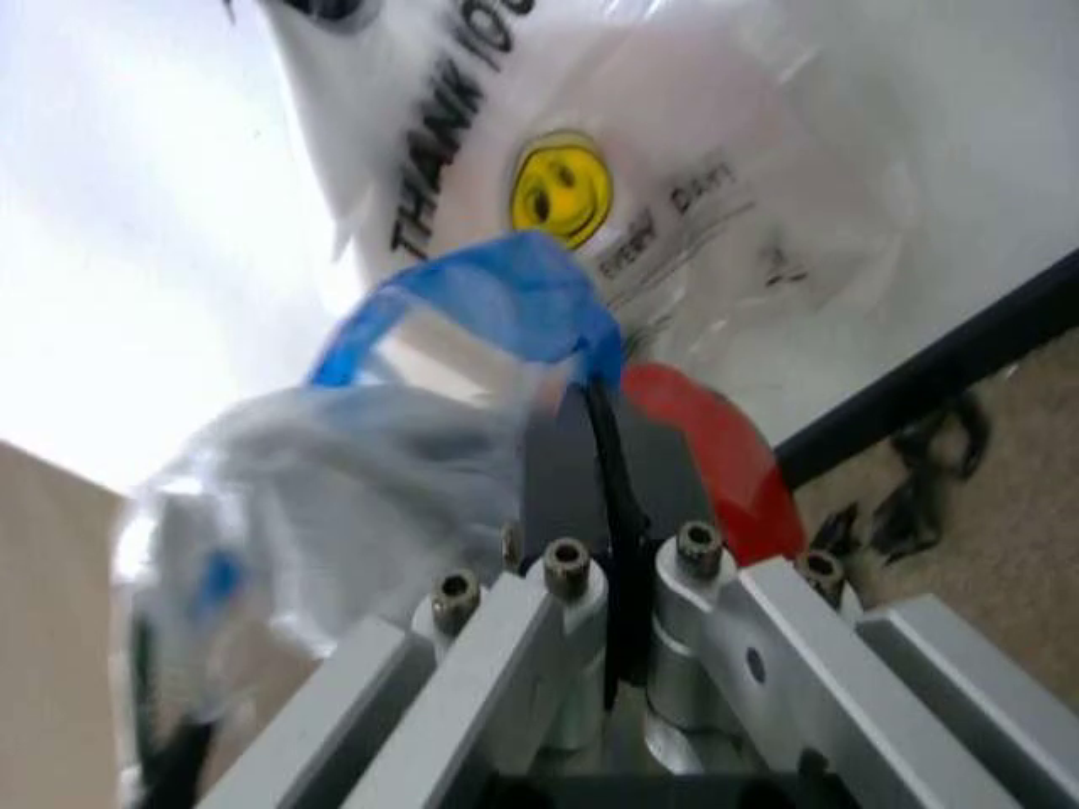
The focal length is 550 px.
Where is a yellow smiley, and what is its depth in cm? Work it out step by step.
Pixel: (560, 198)
Edge pixels: (516, 170), (610, 203)
Apparent size = √((610 - 516)² + (203 - 170)²) = 100 px
True size ≈ 6.9 cm
Depth = focal length · true size / apparent size = 550 · 6.9 / 100 = 38.0 cm
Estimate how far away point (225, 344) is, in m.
0.582
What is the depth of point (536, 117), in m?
0.328
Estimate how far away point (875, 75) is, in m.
0.322
